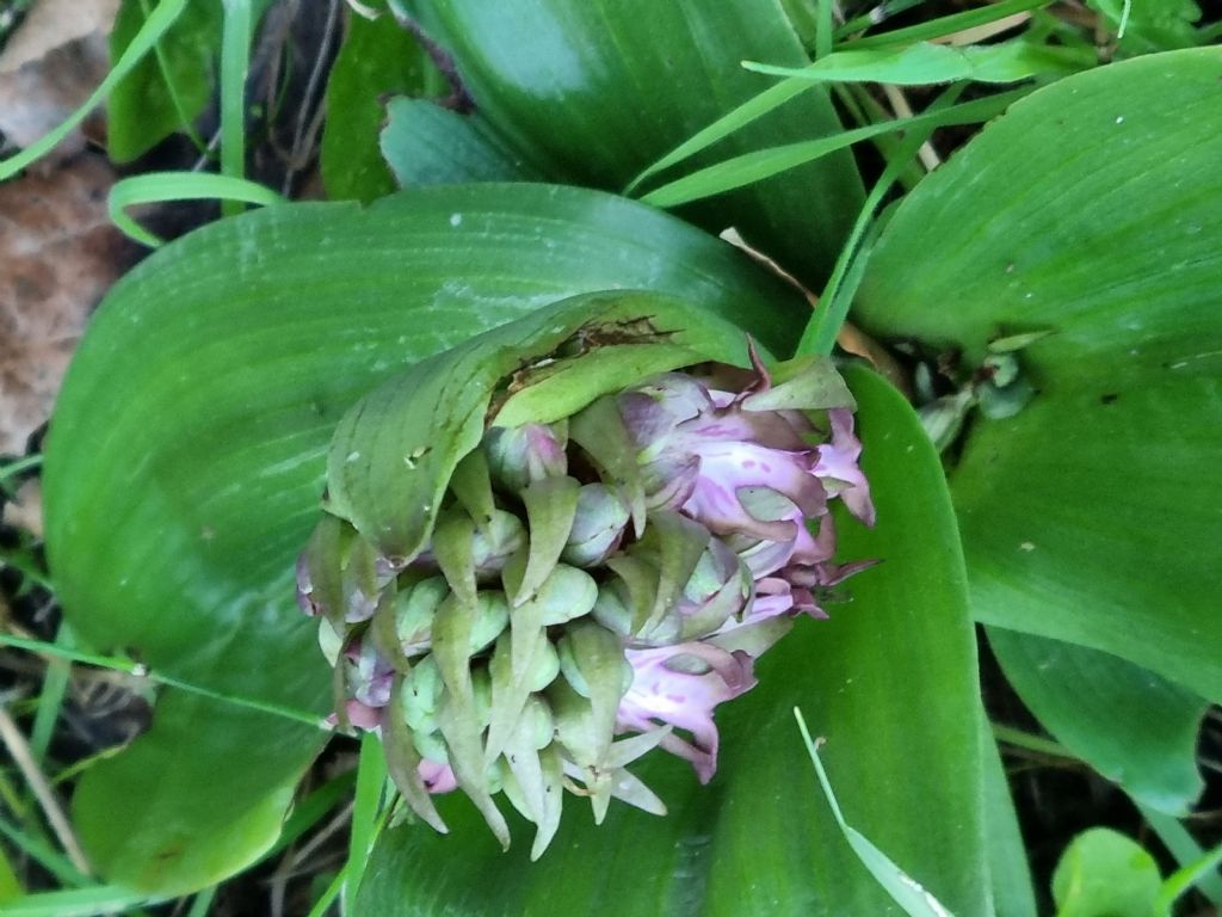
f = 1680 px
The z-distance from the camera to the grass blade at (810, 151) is 22.4 cm.
